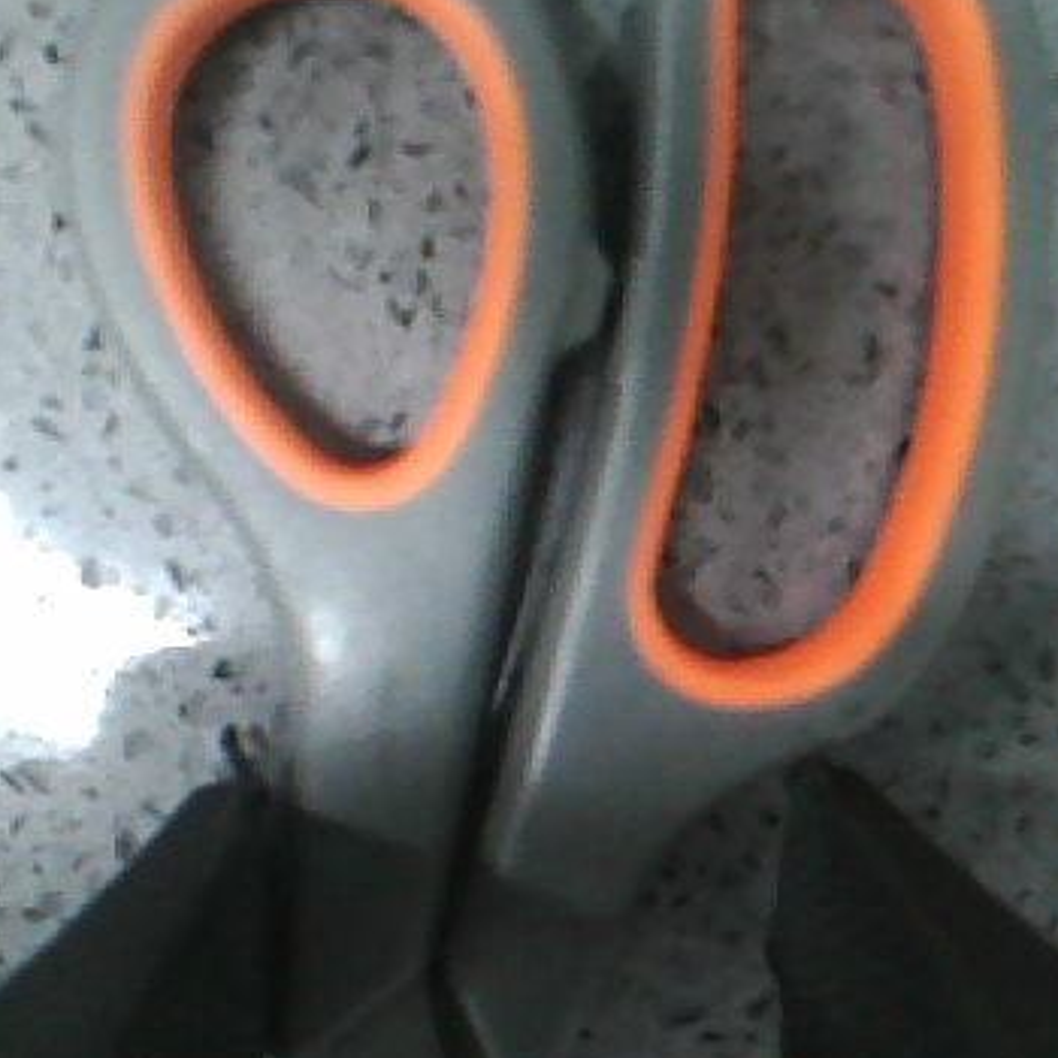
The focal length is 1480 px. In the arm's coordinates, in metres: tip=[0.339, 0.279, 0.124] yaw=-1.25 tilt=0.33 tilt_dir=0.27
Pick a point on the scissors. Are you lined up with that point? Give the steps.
Scissors: pixel (391, 911)
Where the gripper would land: (536, 890)
Error right in the image ≈ -0.012 m
Error up in the image ≈ 0.000 m
Image right, in the arm's axes = (cos(yaw), sin(yaw)) = (cos(-1.25), sin(-1.25)) = (0.315, -0.949)
Image up, in the arm's axes = (-sin(yaw), cos(yaw)) = (0.949, 0.315)
Move = error right × image right + error up × image up = -0.012 × (0.315, -0.949) + 0.000 × (0.949, 0.315) = (-0.004, 0.011) m
New position = tip + move = (0.339, 0.279) + (-0.004, 0.011) = (0.335, 0.290) m
Length of the move = √((-0.004)² + 0.011²) = 0.012 m
Lined up (within 0.02 m)? 0.012 < 0.02, so yes
